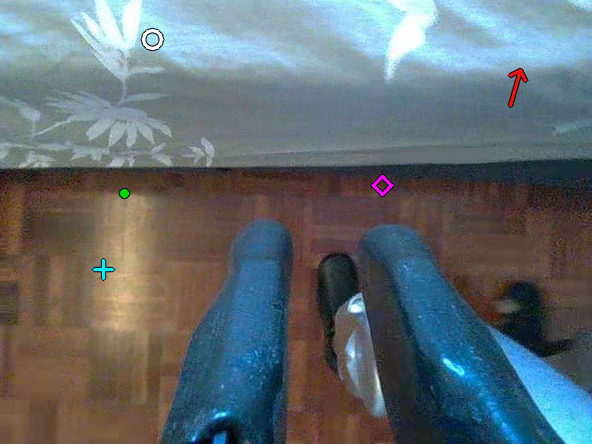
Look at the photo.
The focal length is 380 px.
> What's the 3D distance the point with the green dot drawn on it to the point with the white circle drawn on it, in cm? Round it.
45 cm.
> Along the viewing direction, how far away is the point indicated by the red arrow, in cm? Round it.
25 cm.
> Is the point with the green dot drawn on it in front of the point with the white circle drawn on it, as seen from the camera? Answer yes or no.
No.
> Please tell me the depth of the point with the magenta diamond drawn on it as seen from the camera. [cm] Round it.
65 cm.
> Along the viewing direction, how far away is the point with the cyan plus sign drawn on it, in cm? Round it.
65 cm.
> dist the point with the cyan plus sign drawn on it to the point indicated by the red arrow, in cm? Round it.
66 cm.
